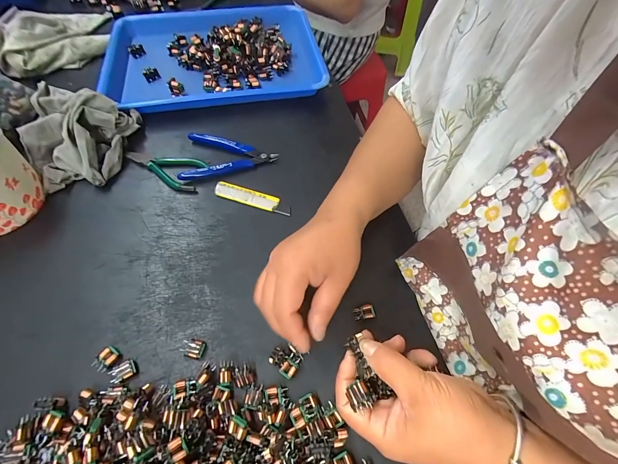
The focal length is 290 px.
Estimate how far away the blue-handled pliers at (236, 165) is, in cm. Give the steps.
Edge pixels: (191, 141), (278, 154)
Real size parallel to the image plane ≈ 11.7 cm
Size in the image = √((278 − 191)² + (154 − 141)²) = 88 px
Distance from the camera = focal length × real size ÷ size in the image = 290 × 11.7 ÷ 88 = 38.6 cm
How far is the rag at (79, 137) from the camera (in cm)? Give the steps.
Edge pixels: (18, 127), (140, 127)
Real size parallel to the image plane ≈ 15.2 cm
Size in the image = 140 − 18 = 122 px
Distance from the camera = focal length × real size ÷ size in the image = 290 × 15.2 ÷ 122 = 36.1 cm
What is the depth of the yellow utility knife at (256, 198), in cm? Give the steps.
Edge pixels: (215, 187), (290, 209)
Real size parallel to the image plane ≈ 9.5 cm
Size in the image = √((290 − 215)² + (209 − 187)²) = 78 px
Distance from the camera = focal length × real size ÷ size in the image = 290 × 9.5 ÷ 78 = 35.3 cm
